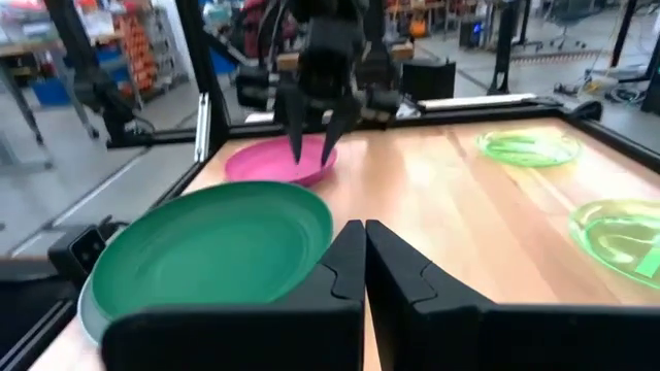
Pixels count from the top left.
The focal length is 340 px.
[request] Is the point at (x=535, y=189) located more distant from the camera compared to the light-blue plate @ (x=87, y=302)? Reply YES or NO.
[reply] YES
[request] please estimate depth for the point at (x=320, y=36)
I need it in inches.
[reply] 13.5
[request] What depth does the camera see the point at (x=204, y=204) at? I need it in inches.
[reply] 17.8
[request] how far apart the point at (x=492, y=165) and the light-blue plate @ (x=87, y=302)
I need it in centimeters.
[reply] 55.7
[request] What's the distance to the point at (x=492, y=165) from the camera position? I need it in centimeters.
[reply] 53.3
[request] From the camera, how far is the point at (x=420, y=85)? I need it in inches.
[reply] 98.2
